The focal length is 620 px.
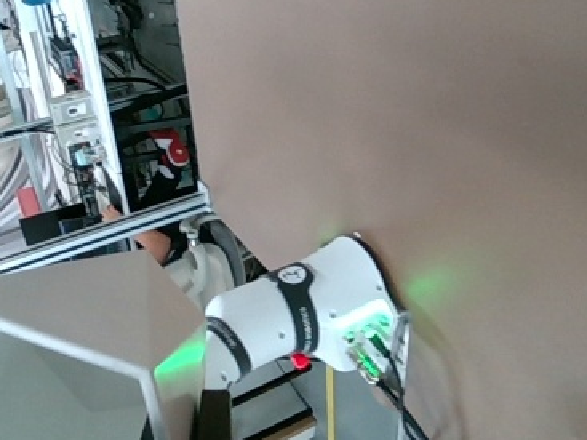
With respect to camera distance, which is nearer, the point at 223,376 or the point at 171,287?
the point at 171,287

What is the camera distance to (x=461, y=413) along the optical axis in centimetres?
84.1

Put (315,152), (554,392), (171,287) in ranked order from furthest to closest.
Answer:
(315,152)
(554,392)
(171,287)

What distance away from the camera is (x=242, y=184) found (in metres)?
1.302

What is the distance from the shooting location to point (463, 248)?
73.0cm

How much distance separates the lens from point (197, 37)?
1.277 meters

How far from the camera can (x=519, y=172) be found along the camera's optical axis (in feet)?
2.031

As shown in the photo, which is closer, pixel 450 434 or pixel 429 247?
pixel 429 247

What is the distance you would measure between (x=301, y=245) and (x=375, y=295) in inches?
10.94

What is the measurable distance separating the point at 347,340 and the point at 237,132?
0.538 m

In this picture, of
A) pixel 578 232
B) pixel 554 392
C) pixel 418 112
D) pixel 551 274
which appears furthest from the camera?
pixel 418 112

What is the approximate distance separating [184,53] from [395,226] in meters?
0.768

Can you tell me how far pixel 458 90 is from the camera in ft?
2.151

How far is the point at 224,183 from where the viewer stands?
4.625ft

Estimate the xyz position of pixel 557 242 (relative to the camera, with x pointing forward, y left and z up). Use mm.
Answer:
(606, -246, -20)

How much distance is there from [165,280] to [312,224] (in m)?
0.889

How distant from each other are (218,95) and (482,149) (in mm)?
735

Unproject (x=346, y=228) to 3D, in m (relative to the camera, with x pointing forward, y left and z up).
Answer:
(0.960, -0.079, -0.012)

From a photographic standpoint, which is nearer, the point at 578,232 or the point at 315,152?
the point at 578,232

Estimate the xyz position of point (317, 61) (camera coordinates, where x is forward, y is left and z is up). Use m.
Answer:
(0.885, -0.033, 0.227)

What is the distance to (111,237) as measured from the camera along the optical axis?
1.476 metres

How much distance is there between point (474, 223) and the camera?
699mm

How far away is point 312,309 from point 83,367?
67.3 centimetres
